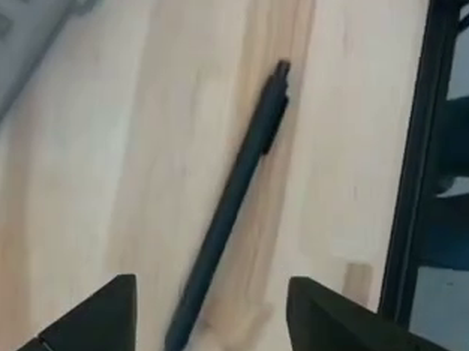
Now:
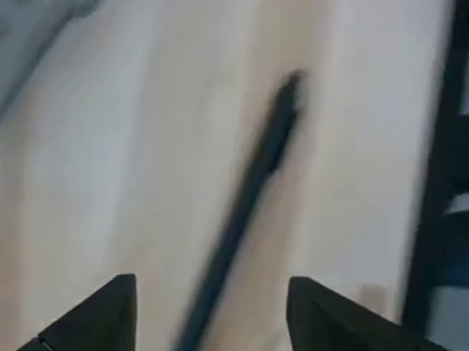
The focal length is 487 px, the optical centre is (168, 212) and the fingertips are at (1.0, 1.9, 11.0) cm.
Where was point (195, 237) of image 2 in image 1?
[190, 220]
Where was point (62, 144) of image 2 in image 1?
[65, 133]
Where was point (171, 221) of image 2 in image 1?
[168, 205]
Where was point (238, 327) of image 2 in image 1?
[231, 302]
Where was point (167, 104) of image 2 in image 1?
[161, 94]
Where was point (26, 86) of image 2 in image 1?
[31, 79]
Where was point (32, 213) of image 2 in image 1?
[39, 198]
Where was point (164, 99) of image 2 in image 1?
[159, 90]
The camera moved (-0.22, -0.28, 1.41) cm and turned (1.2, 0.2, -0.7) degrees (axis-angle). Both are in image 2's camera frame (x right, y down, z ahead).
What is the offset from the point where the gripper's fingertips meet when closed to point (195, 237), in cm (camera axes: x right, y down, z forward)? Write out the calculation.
Same point in image 1: (190, 220)
Lens distortion: small
Corrected for the turn = (190, 220) rotated by (-1.2, -0.2, 0.7) degrees = (188, 230)
Parallax in x = 188 - 195 = -7 px, too small to triangulate
Depth ~ 20.2 cm
Right of the camera = (x - centre x) * depth / focal length = (195 - 168) * 20.2 / 487 = 1.1 cm
Down from the camera = (y - centre y) * depth / focal length = (237 - 212) * 20.2 / 487 = 1.0 cm
Offset = (right, down, depth) - fingertips = (1.1, 1.0, 20.2) - (1.0, 1.9, 11.0) = (0.1, -0.9, 9.2) cm
Between the fingers? no
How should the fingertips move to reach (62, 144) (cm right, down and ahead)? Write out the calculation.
Same point in image 1: (65, 133)
Lens distortion: small
Corrected for the turn = (65, 133) rotated by (-1.2, -0.2, 0.7) degrees = (64, 142)
Parallax in x = 64 - 62 = 2 px, too small to triangulate
Depth ~ 18.6 cm
Right of the camera = (x - centre x) * depth / focal length = (62 - 168) * 18.6 / 487 = -4.0 cm
Down from the camera = (y - centre y) * depth / focal length = (144 - 212) * 18.6 / 487 = -2.6 cm
Offset = (right, down, depth) - fingertips = (-4.0, -2.6, 18.6) - (1.0, 1.9, 11.0) = (-5.0, -4.5, 7.6) cm
Between the fingers? no
